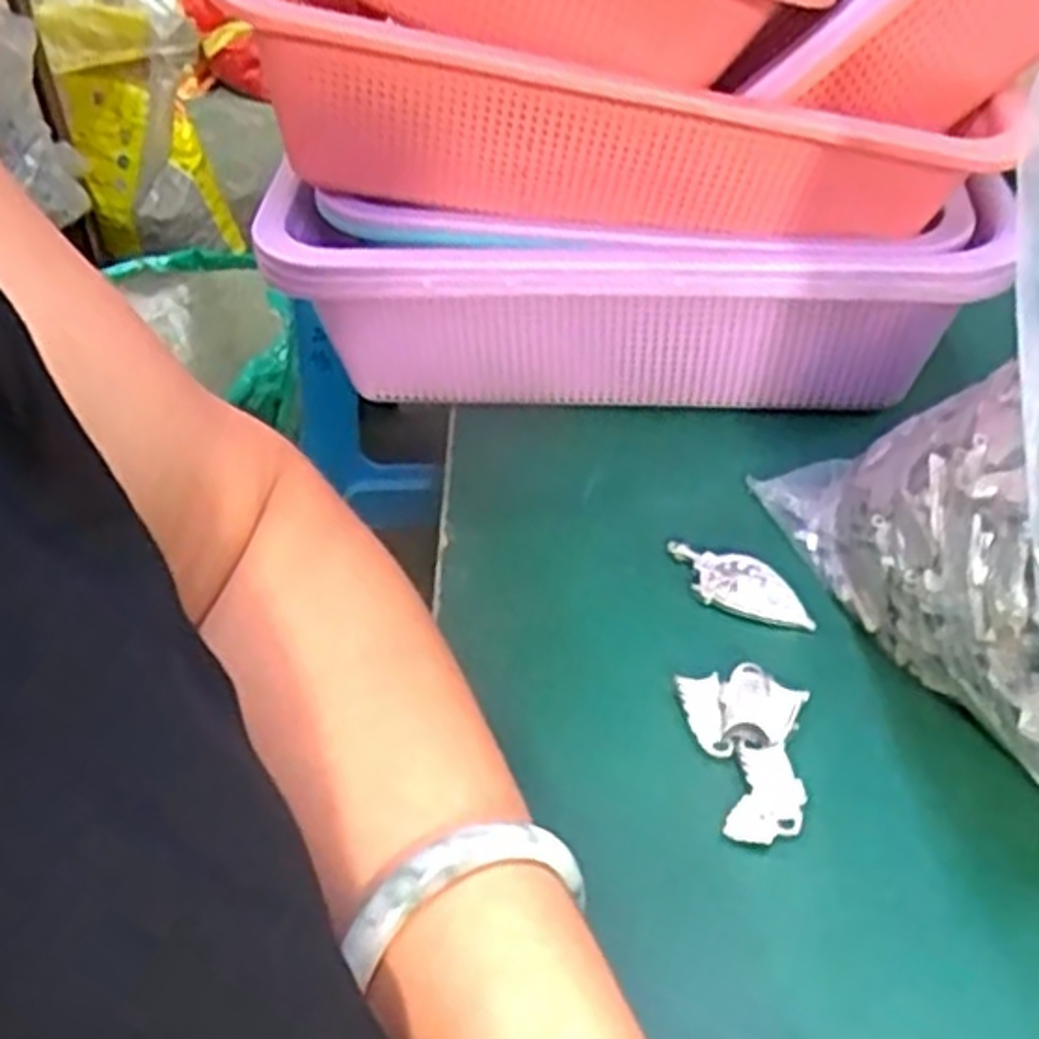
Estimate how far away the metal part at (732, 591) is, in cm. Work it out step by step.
Edges: (667, 542), (814, 630)
Actual size ≈ 6.3 cm
Size in pixels = √((814 − 667)² + (630 − 542)²) = 171 px
Focal length ≈ 1080 px
Depth = focal length × actual size / size in pixels = 1080 × 6.3 / 171 = 39.8 cm
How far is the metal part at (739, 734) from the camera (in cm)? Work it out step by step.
Edges: (736, 666), (793, 838)
Actual size ≈ 5.7 cm
Size in pixels = √((793 − 736)² + (838 − 666)²) = 181 px
Depth = focal length × actual size / size in pixels = 1080 × 5.7 / 181 = 34.0 cm
